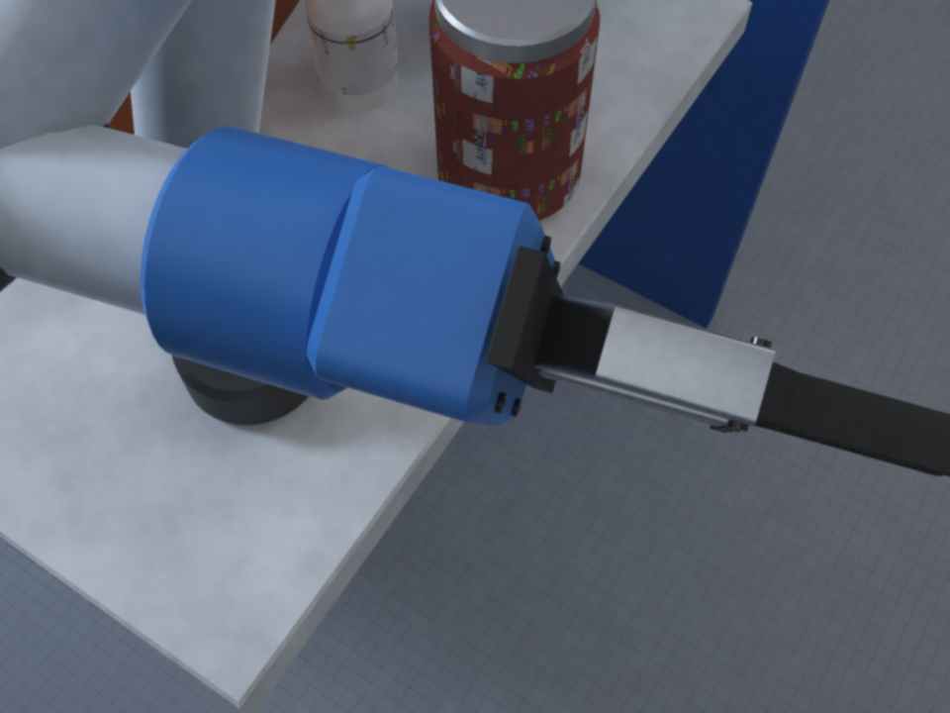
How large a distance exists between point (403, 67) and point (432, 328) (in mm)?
499

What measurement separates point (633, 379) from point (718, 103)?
3.100 feet

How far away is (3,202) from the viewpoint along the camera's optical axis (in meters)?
0.253

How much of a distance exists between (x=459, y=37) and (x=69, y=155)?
0.285 meters

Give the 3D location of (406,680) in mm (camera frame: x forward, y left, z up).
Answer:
(1187, 79, -374)

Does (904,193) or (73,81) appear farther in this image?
(904,193)

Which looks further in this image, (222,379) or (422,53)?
(422,53)

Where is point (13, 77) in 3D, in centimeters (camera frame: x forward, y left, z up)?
(24.7, 11.1, 6.7)

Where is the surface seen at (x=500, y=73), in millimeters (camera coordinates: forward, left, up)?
(506, -12, 139)

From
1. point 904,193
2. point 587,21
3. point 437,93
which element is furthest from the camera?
point 904,193

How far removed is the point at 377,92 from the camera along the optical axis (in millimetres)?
653

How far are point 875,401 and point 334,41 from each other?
464mm

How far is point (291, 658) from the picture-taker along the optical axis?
20.17 inches

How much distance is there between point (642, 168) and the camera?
26.22 inches

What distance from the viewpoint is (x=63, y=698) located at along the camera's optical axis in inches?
46.43

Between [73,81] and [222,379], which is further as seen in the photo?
[222,379]

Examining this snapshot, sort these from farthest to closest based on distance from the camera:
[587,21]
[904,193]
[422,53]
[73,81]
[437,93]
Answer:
1. [904,193]
2. [422,53]
3. [437,93]
4. [587,21]
5. [73,81]

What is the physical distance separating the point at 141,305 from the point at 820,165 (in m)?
1.467

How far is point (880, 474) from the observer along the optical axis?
1312 millimetres

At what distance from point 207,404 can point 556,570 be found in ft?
2.594

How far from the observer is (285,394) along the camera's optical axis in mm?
534

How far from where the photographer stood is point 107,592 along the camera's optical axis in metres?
0.506

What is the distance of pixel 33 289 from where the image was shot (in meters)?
0.595
